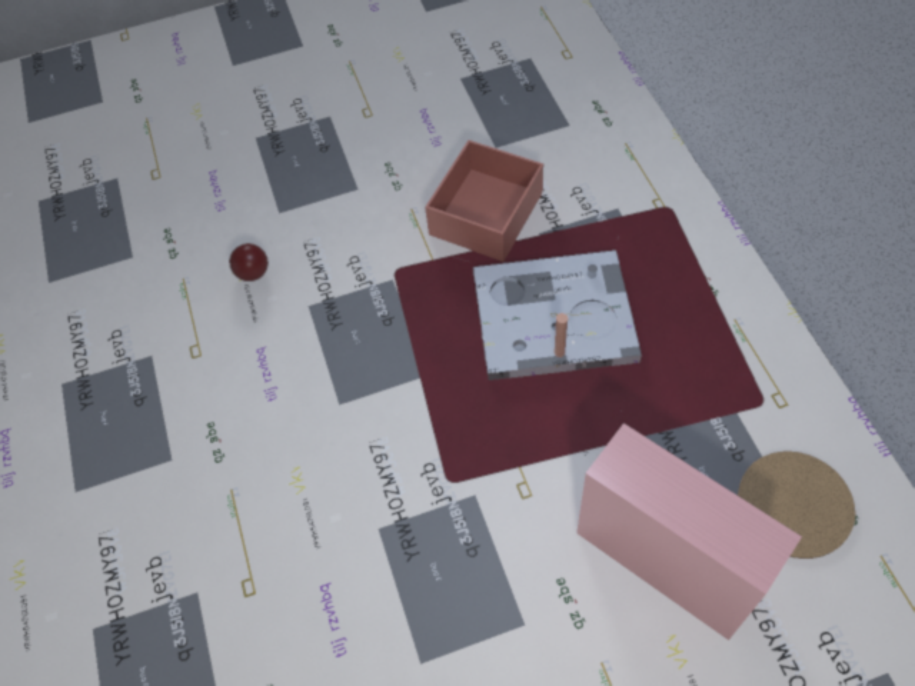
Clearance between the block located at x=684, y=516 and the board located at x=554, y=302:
13.3 centimeters
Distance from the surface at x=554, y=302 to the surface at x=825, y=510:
33.4 centimeters
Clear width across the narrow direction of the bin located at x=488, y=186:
8.9 centimeters
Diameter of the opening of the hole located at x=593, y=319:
5.0 centimeters
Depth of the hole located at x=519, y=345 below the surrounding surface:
1.0 centimeters
